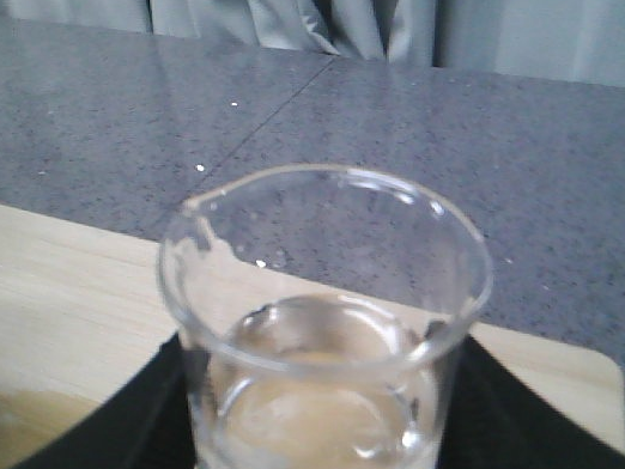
(1) whats closer to the camera point <475, 180> or point <151, 396>
Tell me briefly.
Solution: Point <151, 396> is in front.
(2) Distance from camera to point <399, 415>: does it exceed 7 in?
Solution: No.
(3) how far is point <495, 158> from point <475, 180> in real life
(Unit: inches) Tell me briefly.
Solution: Around 1.2 in, point to point.
(4) Which object lies further away from the lens, point <70, 96> or point <123, 213>? Tell me briefly.
Solution: Point <70, 96>, I'd say.
(5) How far is point <495, 158> from where the picture was taken, in inches? Tell me briefly.
Solution: Depth: 14.3 in.
